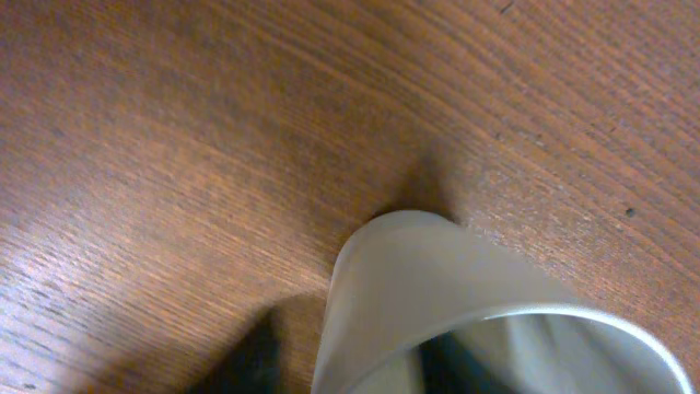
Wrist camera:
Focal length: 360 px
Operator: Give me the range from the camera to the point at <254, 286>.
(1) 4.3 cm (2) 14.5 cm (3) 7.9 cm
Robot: (2)
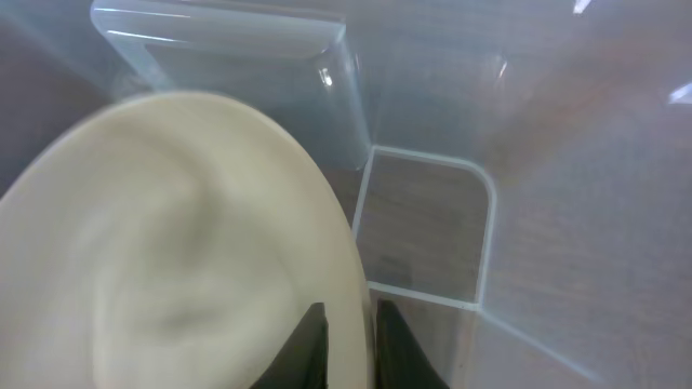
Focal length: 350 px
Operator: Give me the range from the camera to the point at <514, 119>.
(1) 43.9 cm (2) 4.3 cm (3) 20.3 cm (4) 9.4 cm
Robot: (3)
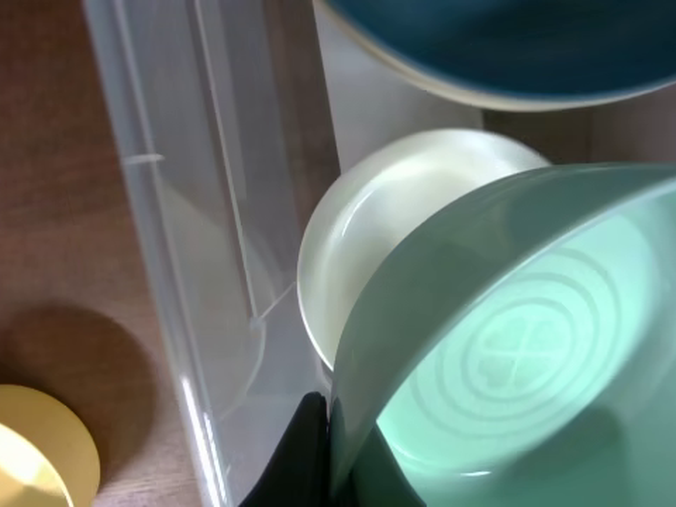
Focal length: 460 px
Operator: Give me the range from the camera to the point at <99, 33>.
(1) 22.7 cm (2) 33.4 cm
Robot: (1)
